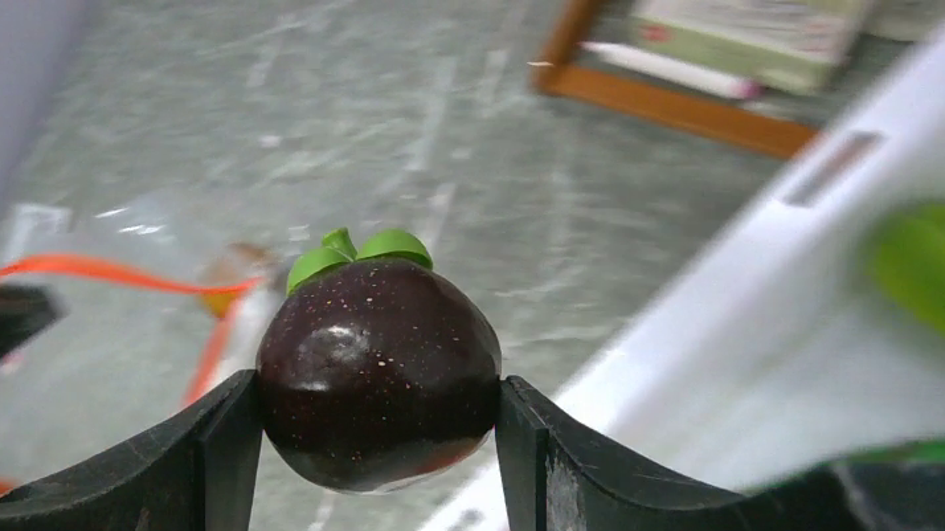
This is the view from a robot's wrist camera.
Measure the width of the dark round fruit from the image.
2.3 in
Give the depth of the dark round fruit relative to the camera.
5.0 in
